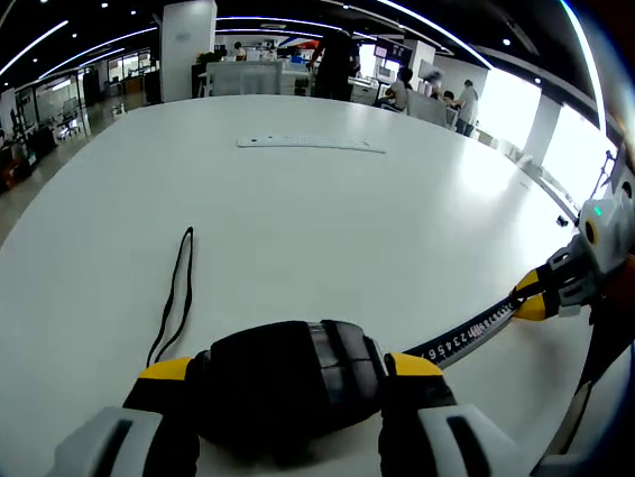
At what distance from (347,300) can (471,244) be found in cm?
22.1

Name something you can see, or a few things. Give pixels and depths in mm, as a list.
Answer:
- tape measure case (288, 404): 54 mm

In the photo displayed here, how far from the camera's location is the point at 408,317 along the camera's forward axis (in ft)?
0.59

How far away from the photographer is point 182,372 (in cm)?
7.8

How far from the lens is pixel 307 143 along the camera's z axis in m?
0.42

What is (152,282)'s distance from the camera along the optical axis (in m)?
0.16

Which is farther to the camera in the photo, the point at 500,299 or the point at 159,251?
the point at 500,299

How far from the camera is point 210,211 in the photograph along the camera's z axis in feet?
0.77

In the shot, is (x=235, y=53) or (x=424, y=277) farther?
(x=235, y=53)

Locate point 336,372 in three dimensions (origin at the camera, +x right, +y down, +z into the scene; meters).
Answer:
(0.006, 0.040, 0.063)

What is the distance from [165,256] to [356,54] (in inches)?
122.31

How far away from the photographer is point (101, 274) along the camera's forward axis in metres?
0.15

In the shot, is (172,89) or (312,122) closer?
(312,122)

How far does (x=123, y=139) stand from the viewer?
381 mm

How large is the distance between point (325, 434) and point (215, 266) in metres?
0.15

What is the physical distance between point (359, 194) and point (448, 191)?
0.21 m

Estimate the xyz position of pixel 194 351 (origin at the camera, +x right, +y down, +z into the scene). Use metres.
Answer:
(-0.081, 0.075, 0.129)

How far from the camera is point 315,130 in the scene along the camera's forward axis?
0.49 meters
